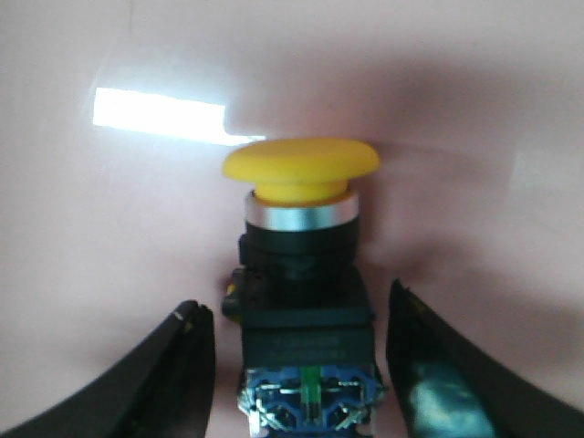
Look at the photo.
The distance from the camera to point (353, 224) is 0.108 m.
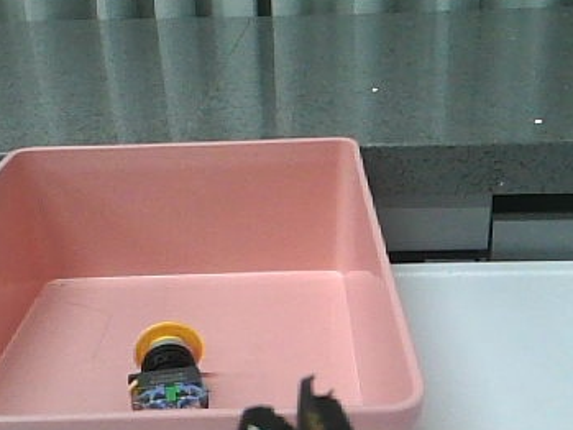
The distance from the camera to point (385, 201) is 0.597 m.
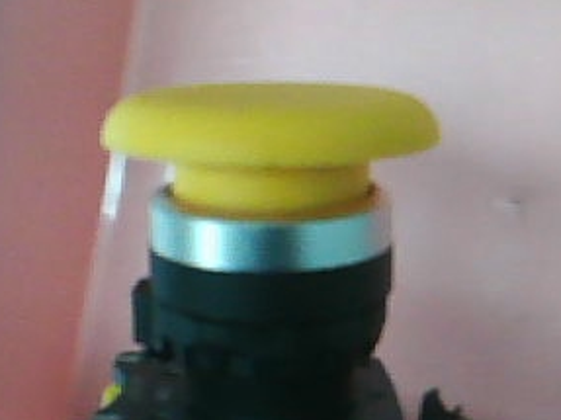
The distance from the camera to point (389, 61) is 0.262 m.
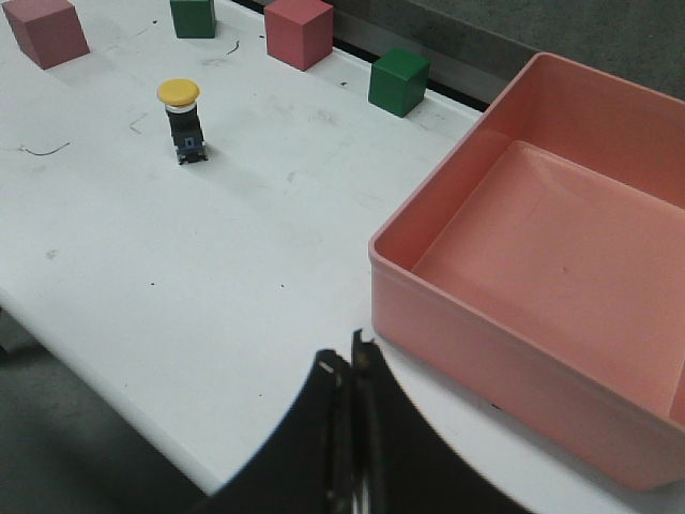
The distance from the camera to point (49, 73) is 0.628 m.
